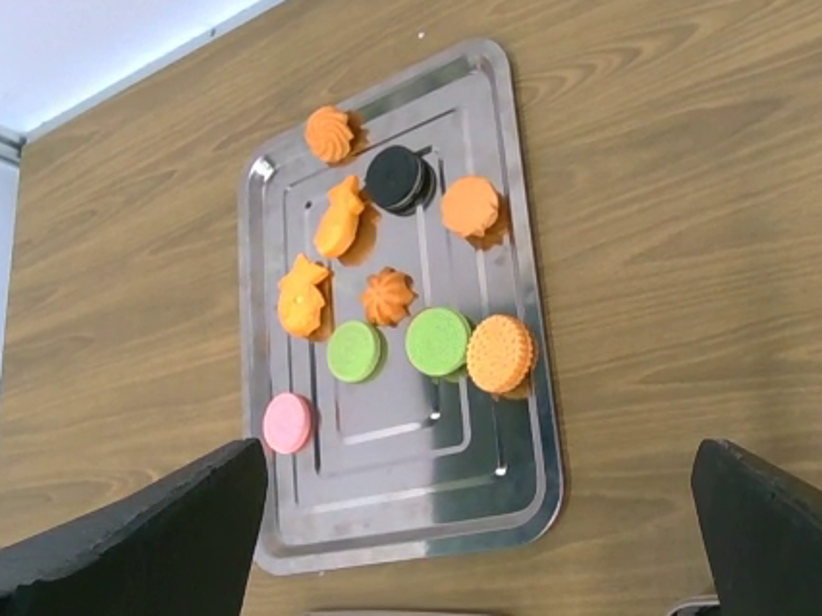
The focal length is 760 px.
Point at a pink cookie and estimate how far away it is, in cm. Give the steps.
Pixel: (286, 425)
Edge pixels: (286, 392), (286, 454)
Size in the image = 454 - 392 = 62 px
Physical size: about 4.6 cm
Depth = focal length * physical size / size in the image = 760 * 4.6 / 62 = 56.4 cm
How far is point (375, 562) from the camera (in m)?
0.499
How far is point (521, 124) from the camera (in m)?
0.501
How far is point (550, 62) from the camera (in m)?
0.497
